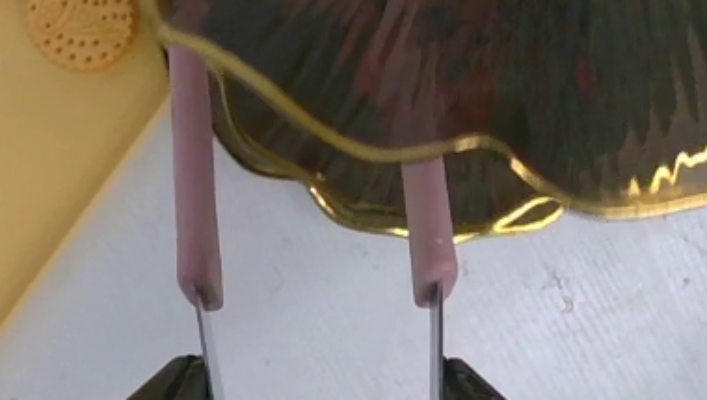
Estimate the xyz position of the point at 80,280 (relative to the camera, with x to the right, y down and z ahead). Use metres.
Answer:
(-0.129, 0.038, 0.377)

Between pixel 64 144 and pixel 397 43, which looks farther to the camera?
pixel 64 144

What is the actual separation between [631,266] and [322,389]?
15.7cm

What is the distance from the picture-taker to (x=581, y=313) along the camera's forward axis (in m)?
0.380

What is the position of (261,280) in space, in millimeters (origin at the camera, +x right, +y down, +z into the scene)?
(-44, 38, 377)

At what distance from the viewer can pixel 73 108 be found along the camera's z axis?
1.188ft

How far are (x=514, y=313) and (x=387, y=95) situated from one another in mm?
285

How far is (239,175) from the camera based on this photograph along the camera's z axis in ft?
1.213

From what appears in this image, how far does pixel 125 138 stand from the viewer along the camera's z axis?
0.365 metres

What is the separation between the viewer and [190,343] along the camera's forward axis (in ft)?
1.254

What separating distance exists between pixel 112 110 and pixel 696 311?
0.285 metres

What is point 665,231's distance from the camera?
0.374 meters

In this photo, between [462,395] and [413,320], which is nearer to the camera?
[462,395]

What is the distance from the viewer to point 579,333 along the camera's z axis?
381 mm

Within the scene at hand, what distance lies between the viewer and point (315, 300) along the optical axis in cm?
37.9

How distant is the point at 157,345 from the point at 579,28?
0.313 metres

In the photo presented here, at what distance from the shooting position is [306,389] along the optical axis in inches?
15.19

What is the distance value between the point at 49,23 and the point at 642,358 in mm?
309

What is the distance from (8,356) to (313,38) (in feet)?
1.085

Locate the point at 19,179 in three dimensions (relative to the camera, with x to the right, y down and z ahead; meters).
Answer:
(-0.153, -0.009, 0.368)
